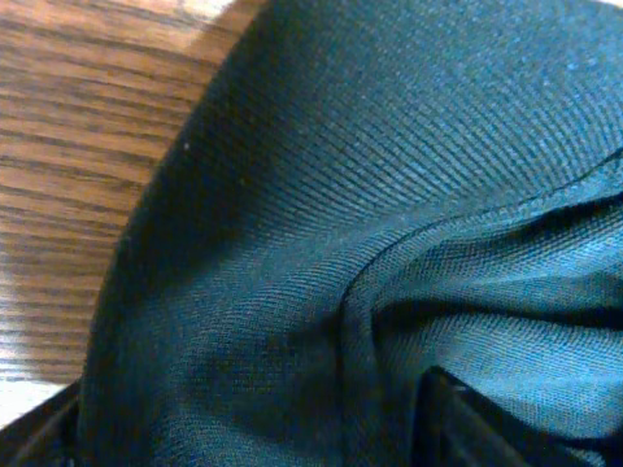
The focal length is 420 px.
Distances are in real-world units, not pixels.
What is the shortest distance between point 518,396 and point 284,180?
8.6 centimetres

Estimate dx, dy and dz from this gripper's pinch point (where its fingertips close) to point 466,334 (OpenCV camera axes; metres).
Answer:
(0.043, -0.012, 0.001)

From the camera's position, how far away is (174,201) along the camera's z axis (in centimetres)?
6.5

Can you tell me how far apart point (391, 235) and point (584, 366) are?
63 mm

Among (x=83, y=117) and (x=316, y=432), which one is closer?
(x=83, y=117)

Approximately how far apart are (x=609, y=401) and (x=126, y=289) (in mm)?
123

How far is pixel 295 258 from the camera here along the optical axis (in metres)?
0.07

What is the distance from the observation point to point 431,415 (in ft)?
0.24

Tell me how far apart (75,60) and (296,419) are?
8.4 centimetres

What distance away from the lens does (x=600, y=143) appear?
6.9cm

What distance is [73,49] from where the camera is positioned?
0.224 feet

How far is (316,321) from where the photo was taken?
89 millimetres

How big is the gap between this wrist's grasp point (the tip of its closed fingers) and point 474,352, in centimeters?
4.6

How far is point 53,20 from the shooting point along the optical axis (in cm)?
6.6

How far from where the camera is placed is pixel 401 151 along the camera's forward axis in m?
0.06

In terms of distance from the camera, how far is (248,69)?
0.199 feet

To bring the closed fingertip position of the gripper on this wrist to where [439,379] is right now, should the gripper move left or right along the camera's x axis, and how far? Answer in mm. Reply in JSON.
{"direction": "right", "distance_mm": 33}

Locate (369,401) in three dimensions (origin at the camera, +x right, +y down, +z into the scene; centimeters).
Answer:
(1.2, 3.6, 9.1)

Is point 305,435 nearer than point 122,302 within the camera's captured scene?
No

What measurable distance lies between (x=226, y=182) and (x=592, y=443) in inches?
4.82

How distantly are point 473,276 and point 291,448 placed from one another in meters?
0.06

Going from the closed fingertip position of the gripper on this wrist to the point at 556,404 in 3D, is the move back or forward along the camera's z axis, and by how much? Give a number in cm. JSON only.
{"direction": "forward", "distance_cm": 1.8}

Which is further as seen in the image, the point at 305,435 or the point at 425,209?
the point at 305,435

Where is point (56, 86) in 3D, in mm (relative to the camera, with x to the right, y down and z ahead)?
(-44, -26, 70)

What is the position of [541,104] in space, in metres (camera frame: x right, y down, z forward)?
(0.033, -0.019, 0.064)
